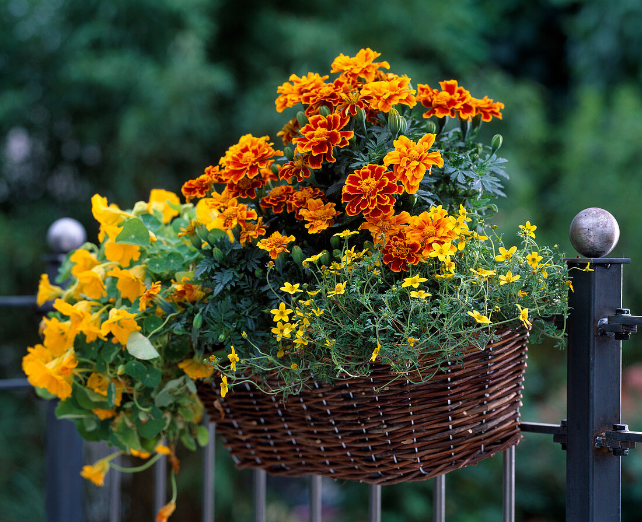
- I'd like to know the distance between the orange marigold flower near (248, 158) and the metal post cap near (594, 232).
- Straight line: 16.1 in.
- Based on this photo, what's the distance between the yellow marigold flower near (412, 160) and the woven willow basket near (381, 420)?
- approx 11.4 in
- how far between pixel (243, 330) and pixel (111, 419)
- It comes to 11.4 in.
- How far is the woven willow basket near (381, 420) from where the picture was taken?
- It's about 38.1 in away.
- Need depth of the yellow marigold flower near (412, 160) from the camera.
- 36.1 in or so.
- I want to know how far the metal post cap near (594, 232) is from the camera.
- About 39.9 in from the camera.
